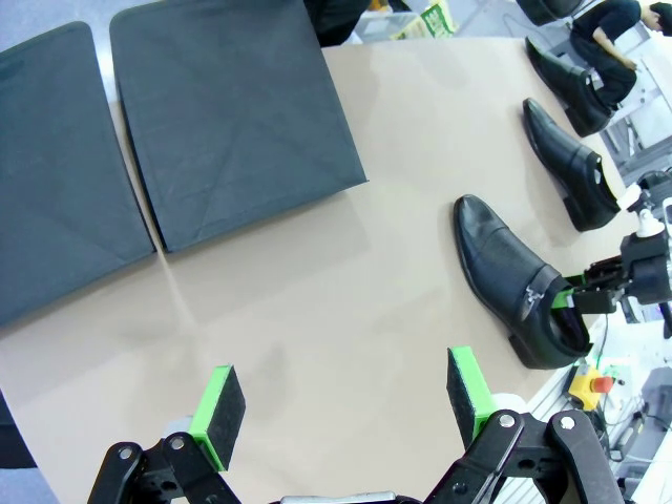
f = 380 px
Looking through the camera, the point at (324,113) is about 37.6 centimeters away.
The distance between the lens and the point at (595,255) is 62.9 centimeters.
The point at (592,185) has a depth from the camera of 54.6 centimeters.
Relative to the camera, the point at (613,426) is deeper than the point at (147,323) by 38.9 centimeters.
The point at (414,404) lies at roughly 42.1 centimeters from the camera.
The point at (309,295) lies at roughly 40.7 centimeters from the camera.
